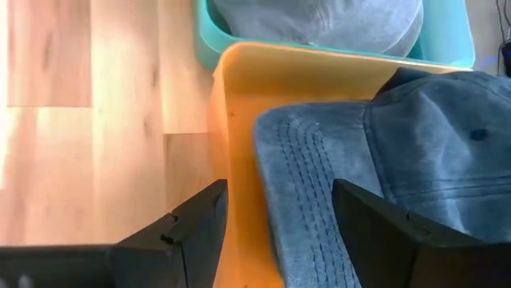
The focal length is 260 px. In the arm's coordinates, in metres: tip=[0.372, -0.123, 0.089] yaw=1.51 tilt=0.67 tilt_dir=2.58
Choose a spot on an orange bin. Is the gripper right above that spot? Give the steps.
Orange bin: at (236, 127)
Going straight down, the gripper lands at: (263, 190)
Offset right in the image ≈ 0.000 m
Offset up in the image ≈ 0.049 m
Image right, in the arm's axes = (cos(yaw), sin(yaw)) = (cos(1.51), sin(1.51)) = (0.061, 0.998)
Image up, in the arm's axes = (-sin(yaw), cos(yaw)) = (-0.998, 0.061)
Move = offset right * image right + offset up * image up = 0.000 * (0.061, 0.998) + 0.049 * (-0.998, 0.061) = (-0.049, 0.003) m
Goal = tip + move = (0.372, -0.123) + (-0.049, 0.003) = (0.323, -0.120) m
Distance to move = sqrt((-0.049)^2 + 0.003^2) = 0.049 m
Lined up (within 0.02 m)? 0.049 >= 0.02, so no
